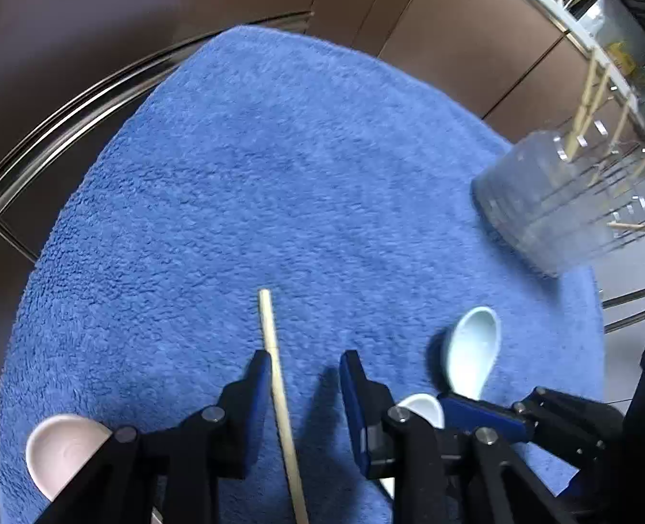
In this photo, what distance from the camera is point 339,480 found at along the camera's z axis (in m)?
0.11

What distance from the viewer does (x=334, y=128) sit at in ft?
0.66

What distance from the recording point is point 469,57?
72.3cm

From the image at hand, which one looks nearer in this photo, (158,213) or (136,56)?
(158,213)

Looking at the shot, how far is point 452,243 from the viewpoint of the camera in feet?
0.65

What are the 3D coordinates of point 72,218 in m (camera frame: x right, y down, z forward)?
(-0.133, -0.026, 0.114)

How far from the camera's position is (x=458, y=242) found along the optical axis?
0.660 feet

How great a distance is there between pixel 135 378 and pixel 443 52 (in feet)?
3.75

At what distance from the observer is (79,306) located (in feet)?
0.33

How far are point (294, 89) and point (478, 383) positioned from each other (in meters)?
0.25

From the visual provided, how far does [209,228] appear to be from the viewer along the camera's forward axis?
0.14 metres

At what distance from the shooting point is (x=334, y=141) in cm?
19.4

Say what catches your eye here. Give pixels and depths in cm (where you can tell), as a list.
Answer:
- pink spoon (61, 452)
- wooden chopstick (280, 390): 12.2 cm
- blue towel (302, 174): 17.3 cm

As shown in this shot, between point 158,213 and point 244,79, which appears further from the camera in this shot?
point 244,79

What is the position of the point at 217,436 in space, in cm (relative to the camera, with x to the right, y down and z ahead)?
(-2.9, 4.9, 6.9)

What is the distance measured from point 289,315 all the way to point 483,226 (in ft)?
0.60

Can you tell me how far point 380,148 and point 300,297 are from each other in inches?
5.26

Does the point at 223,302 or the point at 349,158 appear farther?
the point at 349,158
